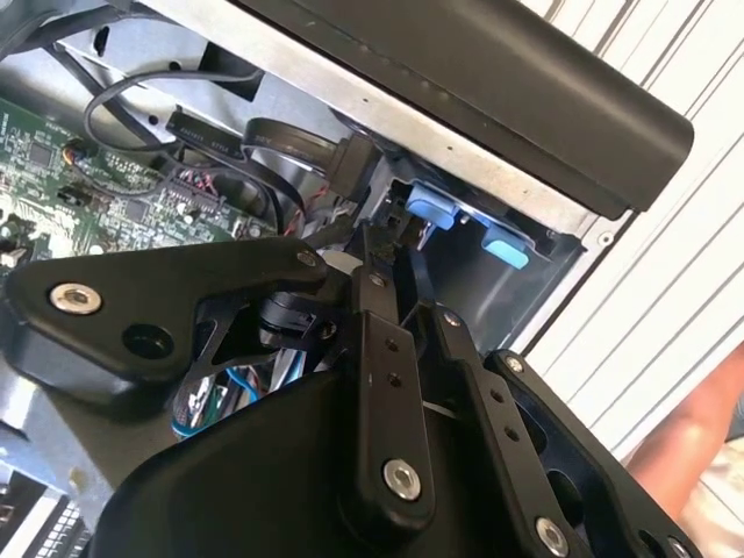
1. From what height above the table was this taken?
30.2 centimetres
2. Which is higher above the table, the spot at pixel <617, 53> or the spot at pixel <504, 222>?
The spot at pixel <504, 222>
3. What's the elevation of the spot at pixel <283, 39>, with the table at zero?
16.6 centimetres
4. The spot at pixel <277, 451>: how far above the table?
25.1 centimetres
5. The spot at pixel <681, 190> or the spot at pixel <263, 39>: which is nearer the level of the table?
The spot at pixel <681, 190>
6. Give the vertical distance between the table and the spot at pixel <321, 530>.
26.1 centimetres
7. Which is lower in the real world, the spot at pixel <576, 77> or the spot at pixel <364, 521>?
The spot at pixel <576, 77>
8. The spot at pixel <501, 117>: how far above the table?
16.8 centimetres
